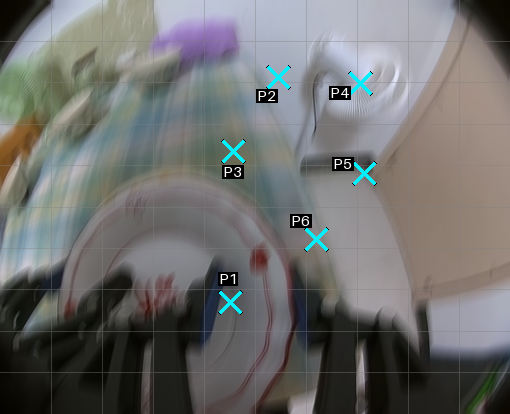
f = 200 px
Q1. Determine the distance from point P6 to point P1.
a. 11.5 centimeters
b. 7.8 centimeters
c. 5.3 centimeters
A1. a.

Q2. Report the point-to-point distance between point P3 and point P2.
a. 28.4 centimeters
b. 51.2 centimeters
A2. b.

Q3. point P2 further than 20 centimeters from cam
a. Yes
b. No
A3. a.

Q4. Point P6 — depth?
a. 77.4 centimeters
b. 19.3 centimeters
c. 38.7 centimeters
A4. b.

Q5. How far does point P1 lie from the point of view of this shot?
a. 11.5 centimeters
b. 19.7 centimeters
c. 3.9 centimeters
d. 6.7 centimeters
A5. a.

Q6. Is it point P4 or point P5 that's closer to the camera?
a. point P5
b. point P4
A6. b.

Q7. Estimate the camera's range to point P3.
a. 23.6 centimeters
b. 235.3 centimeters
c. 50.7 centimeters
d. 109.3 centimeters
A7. a.

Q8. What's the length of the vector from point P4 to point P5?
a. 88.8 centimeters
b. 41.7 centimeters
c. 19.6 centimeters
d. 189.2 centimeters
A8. a.

